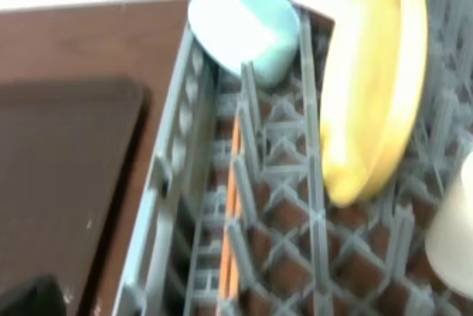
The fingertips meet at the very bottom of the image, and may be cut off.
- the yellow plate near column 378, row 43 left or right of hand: Right
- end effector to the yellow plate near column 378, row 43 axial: 295 mm
